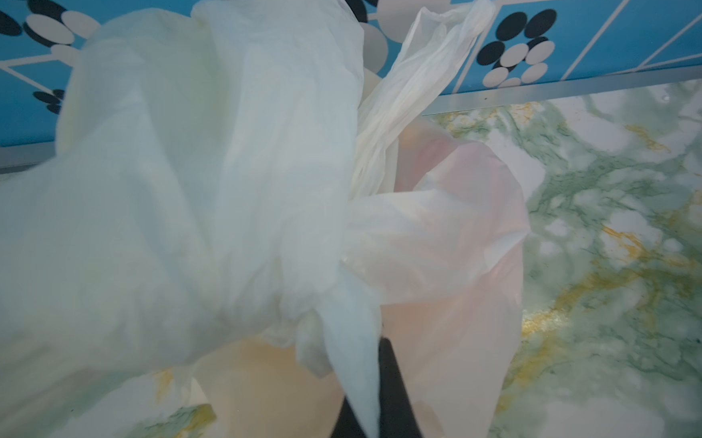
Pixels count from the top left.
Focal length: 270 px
[request] Say which is nearer to the lens: the surface at 534,162 or the surface at 294,98.
[reply] the surface at 294,98
[request] The surface at 134,96 is how far from the camera? No need to be exact.
[reply] Roughly 3 inches.
[request] Which sits closer to the camera, the surface at 290,151 or the surface at 613,277, in this frame?
[reply] The surface at 290,151 is the nearer one.
[request] Out of the surface at 628,405 and the surface at 273,40, which one is the farther away?
[reply] It would be the surface at 628,405.
[request] How far apart, point to point, are the surface at 628,405 and the surface at 294,98? No need to be exact.
[reply] Close to 11 inches.
[request] Report the point-to-point distance between the surface at 273,40 and the surface at 534,162. No need to be exact.
[reply] ~9 inches
